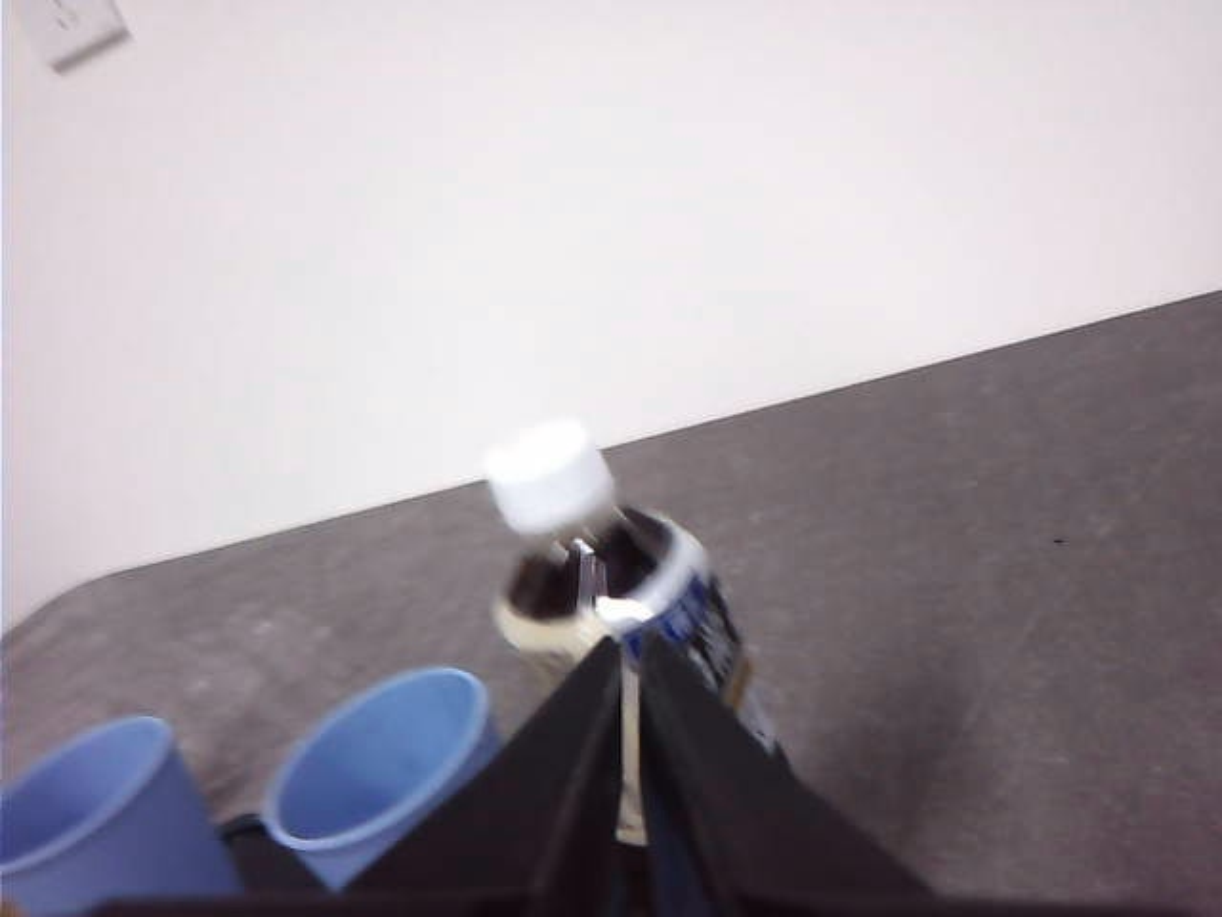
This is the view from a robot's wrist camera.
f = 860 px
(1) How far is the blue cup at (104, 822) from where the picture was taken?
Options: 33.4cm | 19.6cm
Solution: 33.4cm
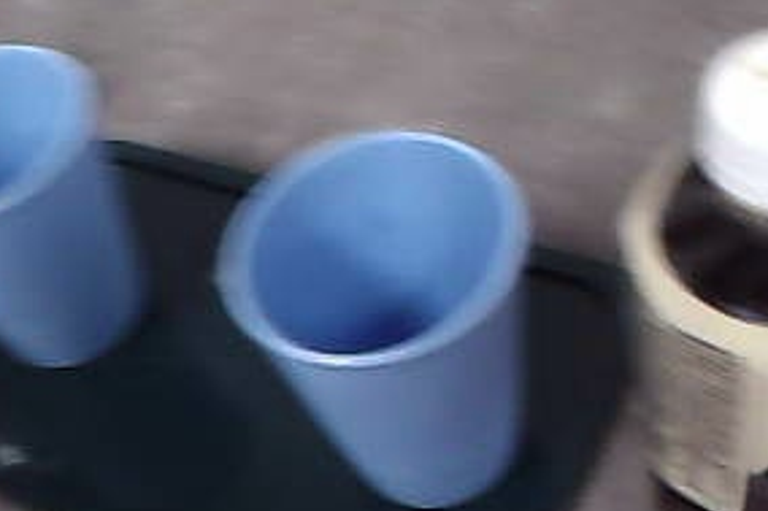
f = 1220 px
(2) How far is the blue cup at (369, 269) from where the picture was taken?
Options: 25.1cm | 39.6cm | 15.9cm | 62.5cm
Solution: 39.6cm
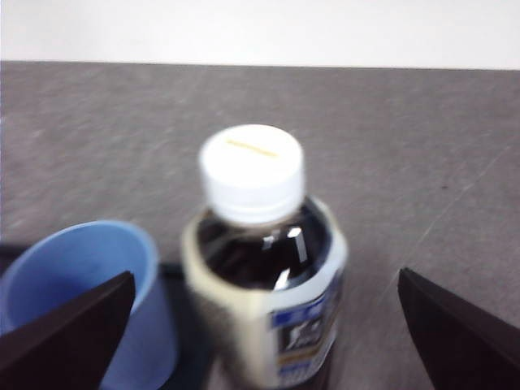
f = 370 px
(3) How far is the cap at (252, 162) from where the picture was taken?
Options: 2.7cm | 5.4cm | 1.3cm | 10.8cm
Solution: 10.8cm
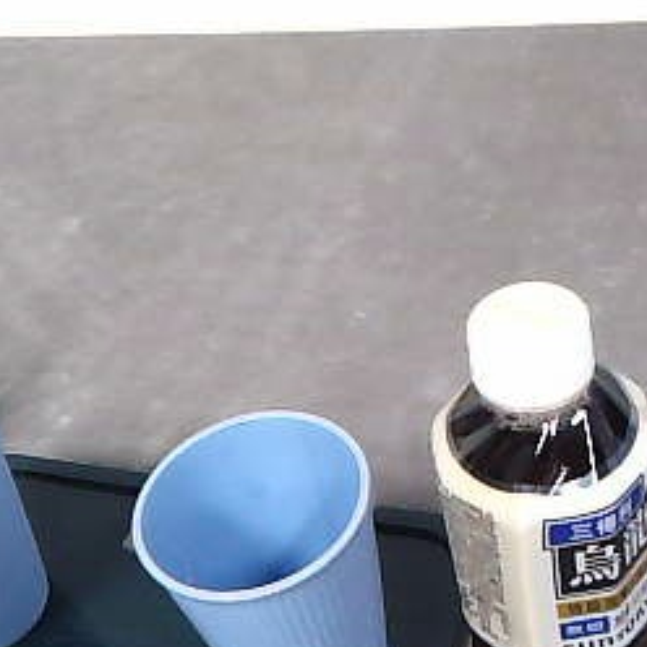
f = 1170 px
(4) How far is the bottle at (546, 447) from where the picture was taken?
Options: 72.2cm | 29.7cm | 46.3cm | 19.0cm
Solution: 29.7cm
